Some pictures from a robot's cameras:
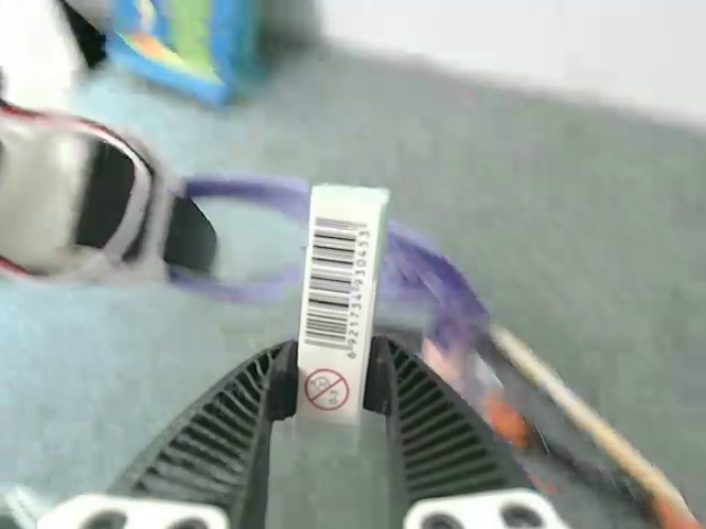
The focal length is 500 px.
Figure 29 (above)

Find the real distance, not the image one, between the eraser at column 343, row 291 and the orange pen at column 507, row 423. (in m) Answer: 0.221 meters.
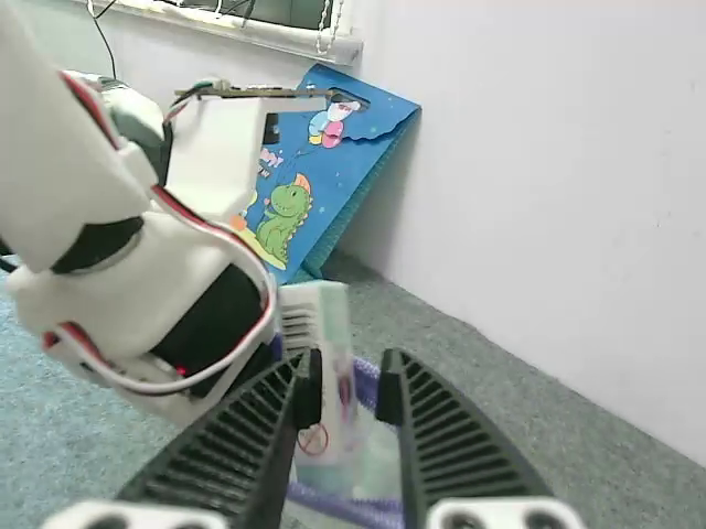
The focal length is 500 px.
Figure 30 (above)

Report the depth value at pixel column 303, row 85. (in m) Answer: 0.653 meters.
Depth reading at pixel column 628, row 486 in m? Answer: 0.366 meters.
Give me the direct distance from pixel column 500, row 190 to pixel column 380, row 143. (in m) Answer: 0.144 meters.
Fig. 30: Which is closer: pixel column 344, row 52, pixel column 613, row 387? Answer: Pixel column 613, row 387.
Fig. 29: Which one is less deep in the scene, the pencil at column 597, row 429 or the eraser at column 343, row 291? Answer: The eraser.
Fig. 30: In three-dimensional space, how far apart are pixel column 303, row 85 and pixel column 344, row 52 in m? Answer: 0.071 meters.
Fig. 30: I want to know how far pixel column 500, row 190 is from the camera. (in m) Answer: 0.489 meters.
